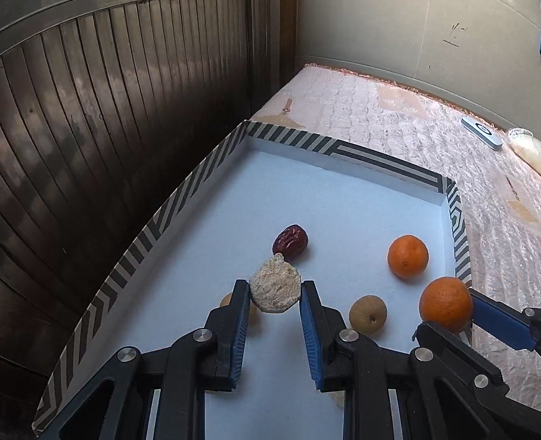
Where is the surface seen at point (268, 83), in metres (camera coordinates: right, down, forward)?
(-0.008, -0.386, 0.637)

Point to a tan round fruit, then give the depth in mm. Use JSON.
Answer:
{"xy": [367, 314], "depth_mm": 130}

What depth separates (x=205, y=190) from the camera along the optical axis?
21.2 cm

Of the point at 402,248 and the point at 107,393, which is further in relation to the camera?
the point at 402,248

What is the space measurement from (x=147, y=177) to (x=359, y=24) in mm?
689

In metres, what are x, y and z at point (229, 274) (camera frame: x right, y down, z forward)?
(-0.029, 0.038, 0.172)

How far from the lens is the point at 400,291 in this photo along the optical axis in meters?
0.16

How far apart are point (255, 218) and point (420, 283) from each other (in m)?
0.14

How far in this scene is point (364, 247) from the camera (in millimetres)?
186

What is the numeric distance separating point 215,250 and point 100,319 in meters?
0.10

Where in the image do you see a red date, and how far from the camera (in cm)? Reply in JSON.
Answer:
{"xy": [290, 241], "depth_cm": 16.9}

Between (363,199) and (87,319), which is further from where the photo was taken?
(363,199)

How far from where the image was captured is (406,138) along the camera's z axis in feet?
1.01

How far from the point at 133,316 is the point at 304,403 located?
127 mm

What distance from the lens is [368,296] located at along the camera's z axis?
0.464 ft

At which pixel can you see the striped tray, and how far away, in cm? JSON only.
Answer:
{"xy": [178, 203], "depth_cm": 18.2}

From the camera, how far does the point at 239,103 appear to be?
0.53 m

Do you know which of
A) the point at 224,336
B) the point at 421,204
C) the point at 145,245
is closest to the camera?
the point at 224,336

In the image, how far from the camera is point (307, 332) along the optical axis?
9.2 centimetres

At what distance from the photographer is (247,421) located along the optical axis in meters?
0.11
